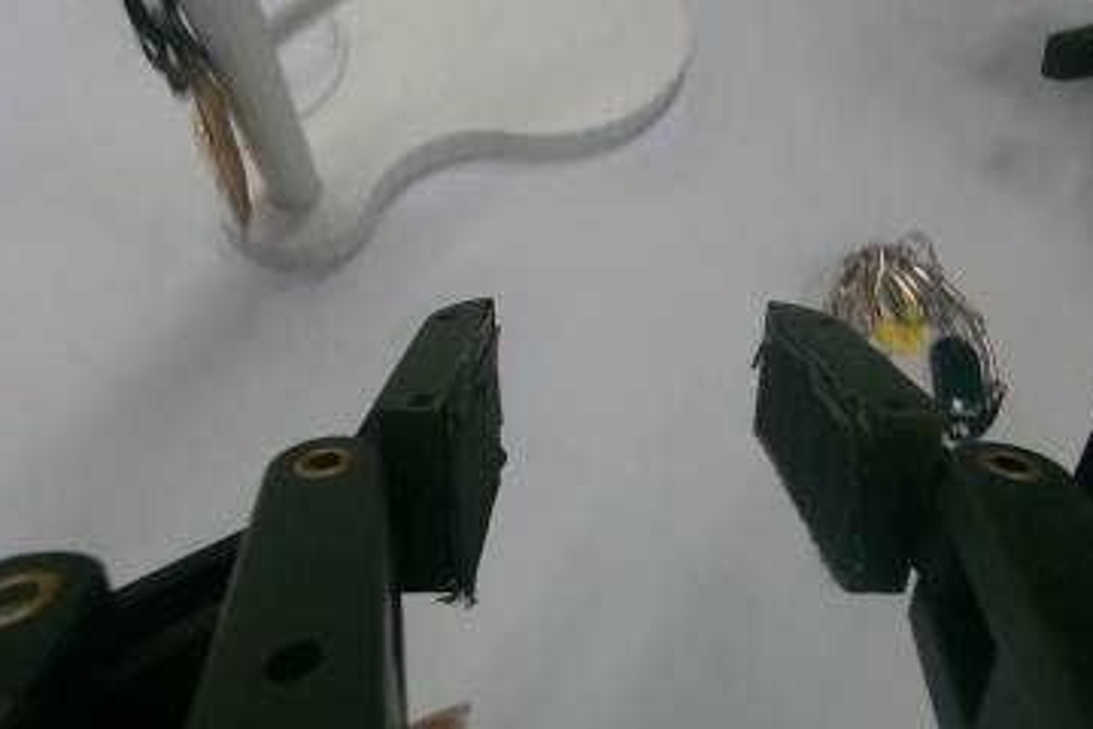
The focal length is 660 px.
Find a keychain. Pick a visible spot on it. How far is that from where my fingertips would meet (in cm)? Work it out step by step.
Where the fingertips would meet: pixel (618, 336), depth ≈ 10.8 cm
Keychain: pixel (894, 296), depth ≈ 28.3 cm
Forward = object depth - fingertip depth = 28.3 - 10.8 = 17.5 cm
Right of the fingertips ≈ 12.7 cm
Down from the fingertips ≈ -2.5 cm
Straight-line distance = √(forward² + right² + down²) = √(17.5² + 12.7² + (-2.5)²) = 21.8 cm
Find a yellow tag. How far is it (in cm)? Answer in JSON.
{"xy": [900, 335], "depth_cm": 28.1}
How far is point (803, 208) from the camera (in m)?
0.304
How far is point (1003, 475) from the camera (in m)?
0.072
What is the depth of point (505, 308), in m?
0.259
